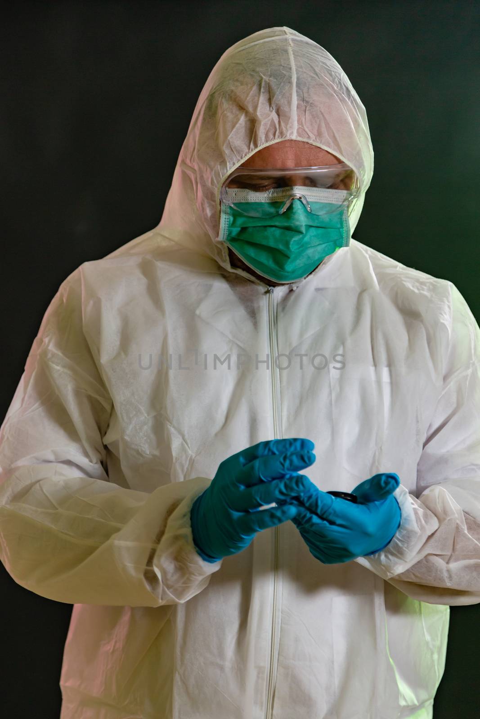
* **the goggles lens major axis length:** 0.16m
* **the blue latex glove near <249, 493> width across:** 0.08m
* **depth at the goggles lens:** 1.29m
